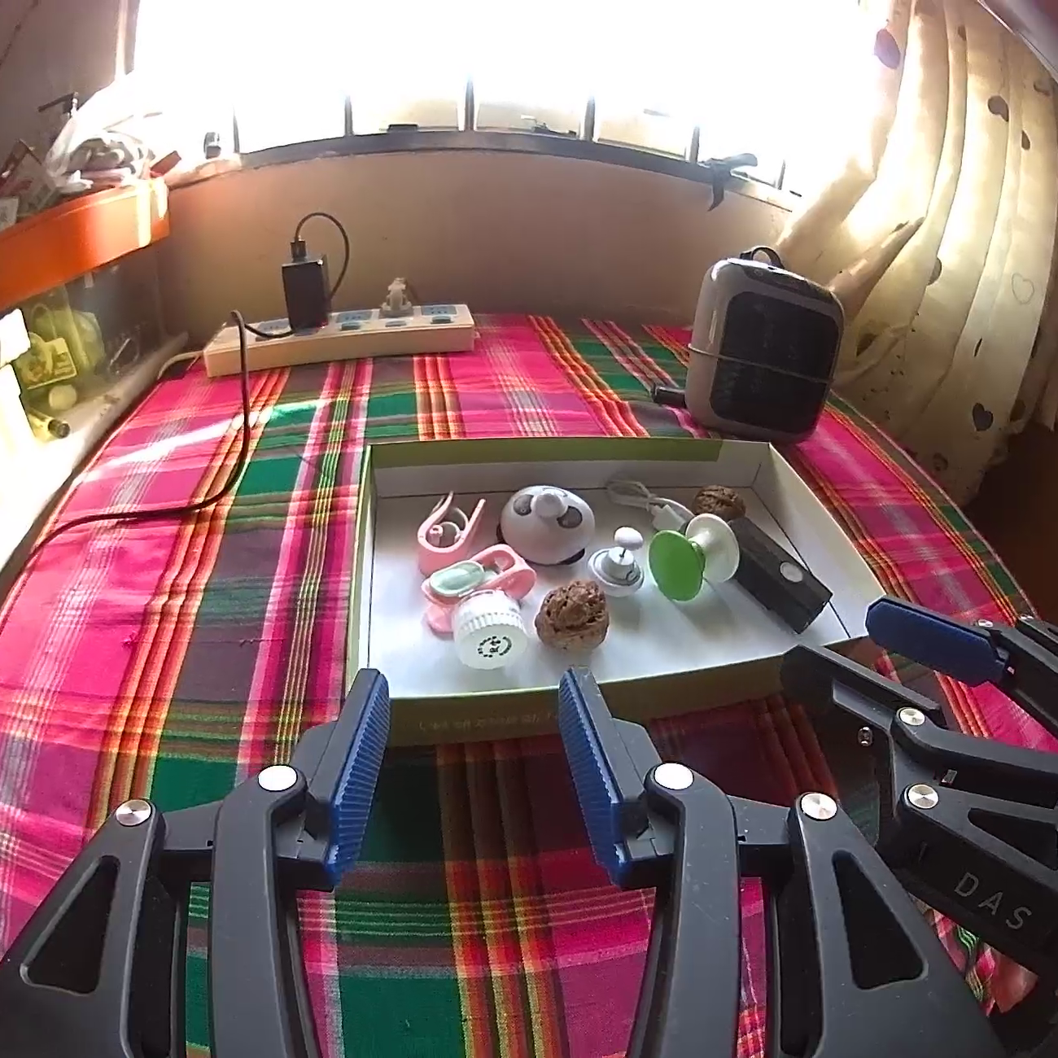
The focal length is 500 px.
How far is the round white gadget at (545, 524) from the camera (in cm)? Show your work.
Real size: about 4.4 cm
Edges: (505, 504), (588, 546)
Size in pixels = sqrt((588 - 505)^2 + (546 - 504)^2) = 93 px
Depth = focal length * real size / size in pixels = 500 * 4.4 / 93 = 23.7 cm
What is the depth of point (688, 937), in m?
0.043
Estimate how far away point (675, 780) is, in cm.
7.4
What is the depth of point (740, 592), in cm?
22.4
